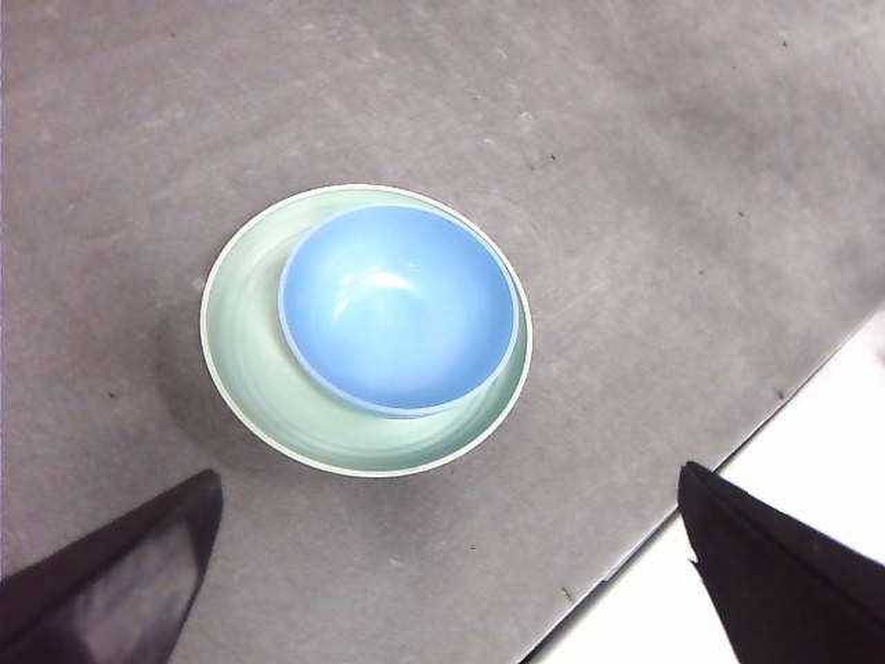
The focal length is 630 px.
What is the forward (approach-axis) distance from the jaw tips to the blue bowl @ <401, 310>? I need it in m.
About 0.281m, forward only.
After a 0.1m push forward along its pointing axis, is the end effector still shy of the green plate @ <336, 436>? Write 1 for yes and 0 for no.
1
Which direction, left or right, aligns the end effector with the green plate @ <336, 436>?
Left, no doubt.
Looking at the image, is the blue bowl @ <401, 310> situated on the gripper's left or right?
Easy: left.
